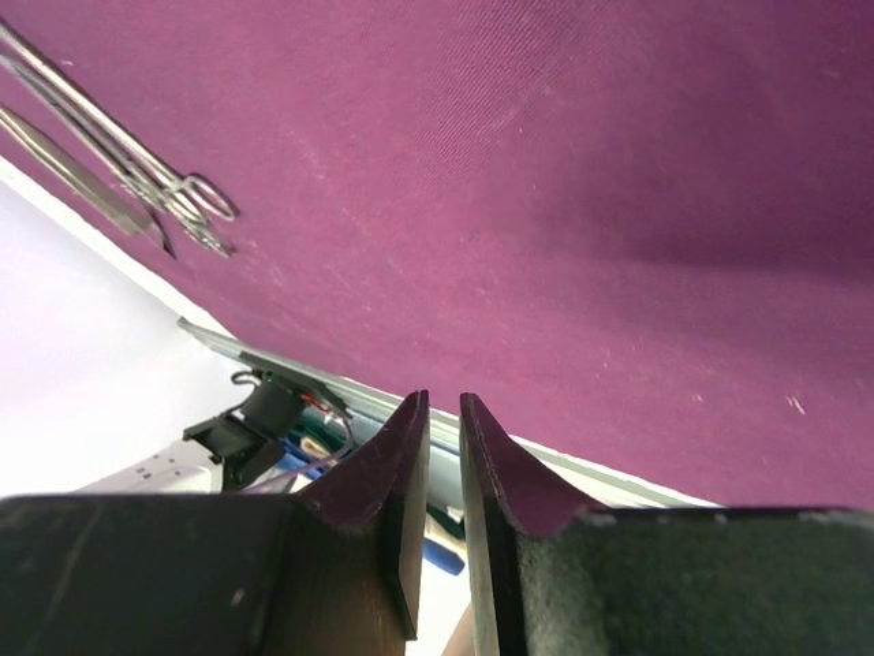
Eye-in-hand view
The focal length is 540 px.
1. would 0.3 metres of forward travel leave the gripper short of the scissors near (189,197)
Nope
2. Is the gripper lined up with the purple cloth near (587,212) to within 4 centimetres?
Nope
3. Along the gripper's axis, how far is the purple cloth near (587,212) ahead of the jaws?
About 2.5 centimetres
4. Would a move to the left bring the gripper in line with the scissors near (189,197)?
Yep
